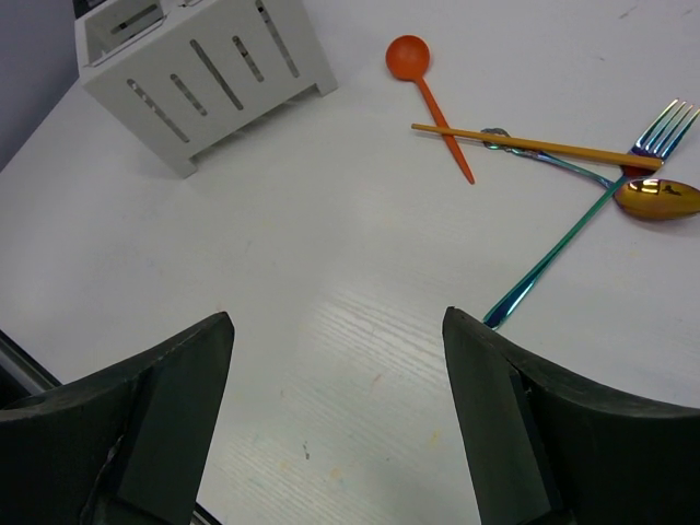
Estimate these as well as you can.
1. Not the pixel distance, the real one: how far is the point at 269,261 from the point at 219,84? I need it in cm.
Around 16.6 centimeters.
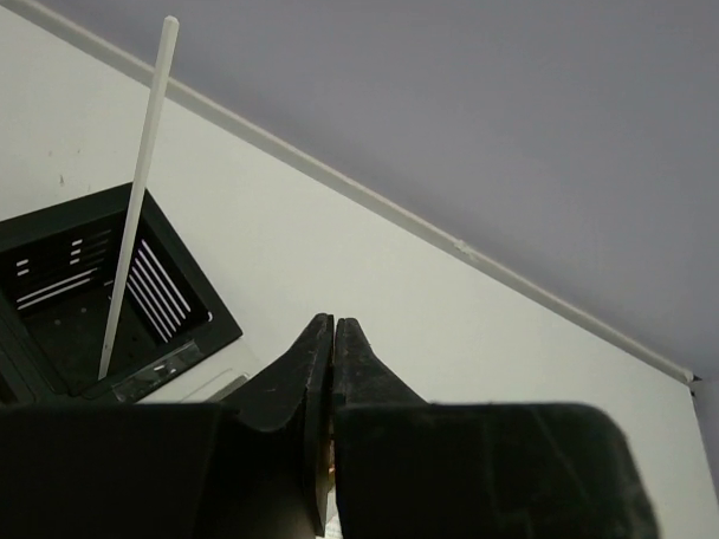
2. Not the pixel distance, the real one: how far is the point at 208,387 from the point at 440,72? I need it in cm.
Around 34.9 centimeters.
